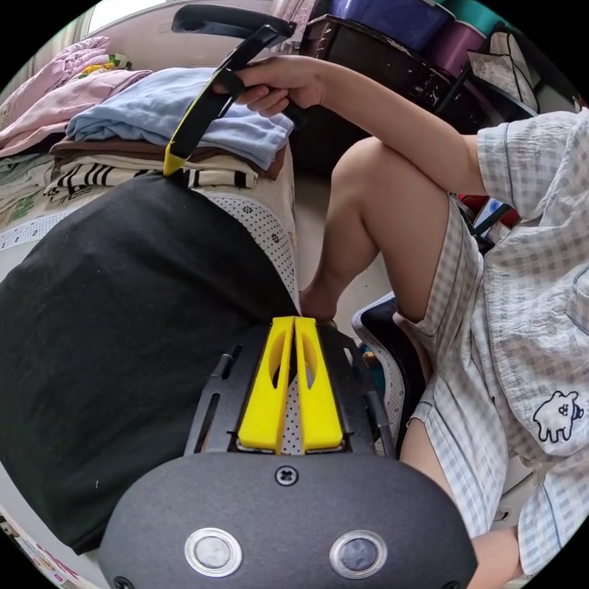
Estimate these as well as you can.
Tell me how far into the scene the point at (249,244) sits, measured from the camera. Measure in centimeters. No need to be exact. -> 17 centimeters.
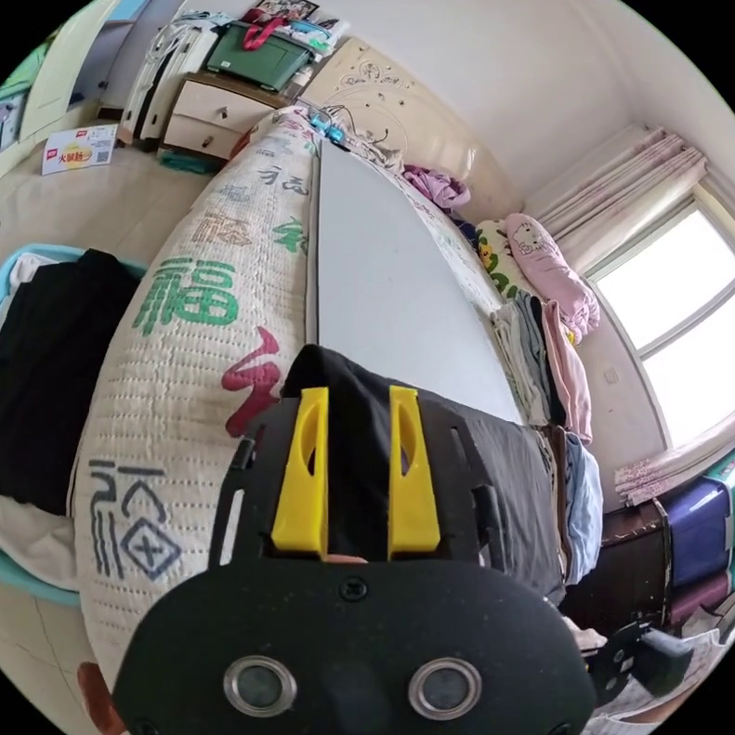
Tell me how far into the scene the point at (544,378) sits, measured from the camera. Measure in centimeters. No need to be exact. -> 63 centimeters.
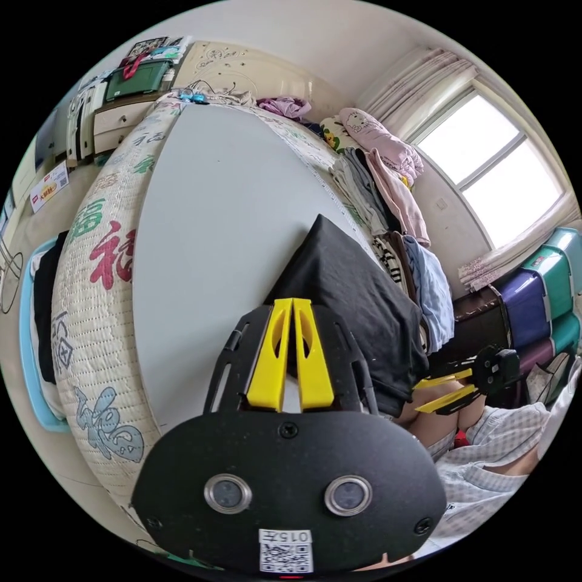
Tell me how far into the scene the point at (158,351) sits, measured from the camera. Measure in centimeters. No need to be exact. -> 13 centimeters.
